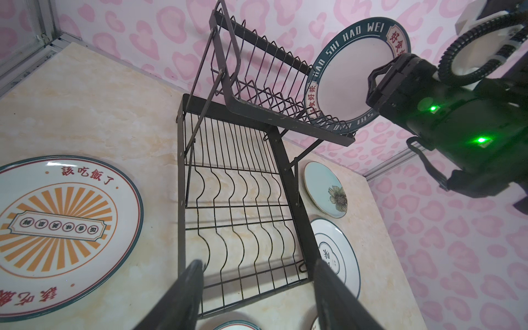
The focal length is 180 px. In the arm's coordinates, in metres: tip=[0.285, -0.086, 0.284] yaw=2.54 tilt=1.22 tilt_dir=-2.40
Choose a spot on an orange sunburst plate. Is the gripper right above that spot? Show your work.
Orange sunburst plate: at (57, 223)
Where the gripper would land: (160, 307)
Gap right in the image ≈ -0.166 m
Gap up in the image ≈ 0.084 m
Image right, in the arm's axes = (cos(yaw), sin(yaw)) = (cos(2.54), sin(2.54)) = (-0.824, 0.566)
Image up, in the arm's axes = (-sin(yaw), cos(yaw)) = (-0.566, -0.824)
Move = gap right × image right + gap up × image up = -0.166 × (-0.824, 0.566) + 0.084 × (-0.566, -0.824) = (0.089, -0.163) m
Goal = tip + move = (0.285, -0.086) + (0.089, -0.163) = (0.374, -0.249) m
Distance to move = √(0.089² + (-0.163)²) = 0.186 m
Lined up (within 0.02 m)? 0.186 ≥ 0.02, so no
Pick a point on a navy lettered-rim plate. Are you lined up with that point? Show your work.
Navy lettered-rim plate: at (340, 83)
Where the gripper would land: (160, 307)
Gap right in the image ≈ 0.160 m
Gap up in the image ≈ 0.294 m
Image right, in the arm's axes = (cos(yaw), sin(yaw)) = (cos(2.54), sin(2.54)) = (-0.824, 0.566)
Image up, in the arm's axes = (-sin(yaw), cos(yaw)) = (-0.566, -0.824)
Move = gap right × image right + gap up × image up = 0.160 × (-0.824, 0.566) + 0.294 × (-0.566, -0.824) = (-0.298, -0.152) m
Goal = tip + move = (0.285, -0.086) + (-0.298, -0.152) = (-0.013, -0.238) m
Distance to move = √((-0.298)² + (-0.152)²) = 0.335 m
Lined up (within 0.02 m)? 0.335 ≥ 0.02, so no
